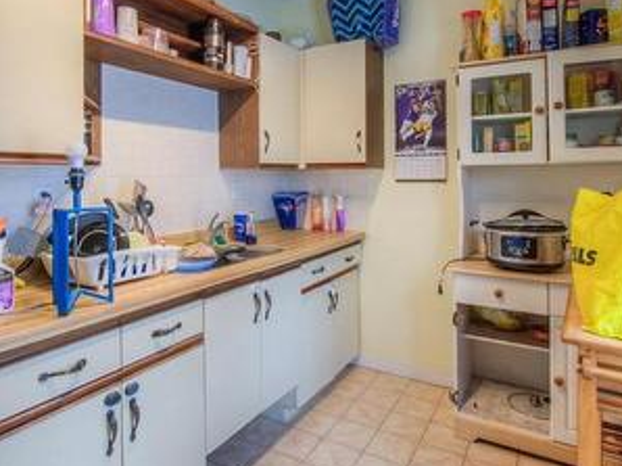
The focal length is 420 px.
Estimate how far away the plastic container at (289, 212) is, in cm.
286.7
